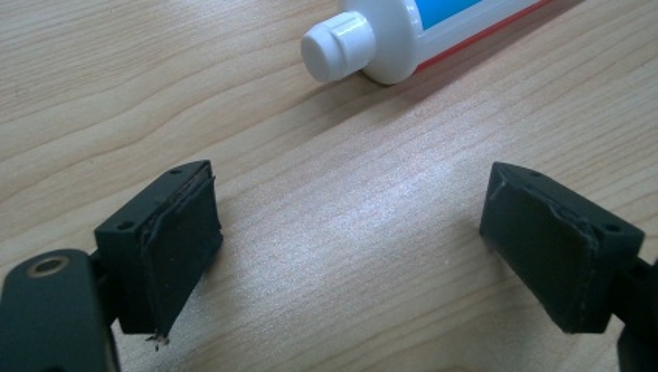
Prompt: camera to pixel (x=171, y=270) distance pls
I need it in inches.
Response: 2.8 inches.

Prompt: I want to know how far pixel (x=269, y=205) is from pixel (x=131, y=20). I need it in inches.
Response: 4.1 inches.

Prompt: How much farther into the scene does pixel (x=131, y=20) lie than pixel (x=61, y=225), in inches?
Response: 1.4 inches.

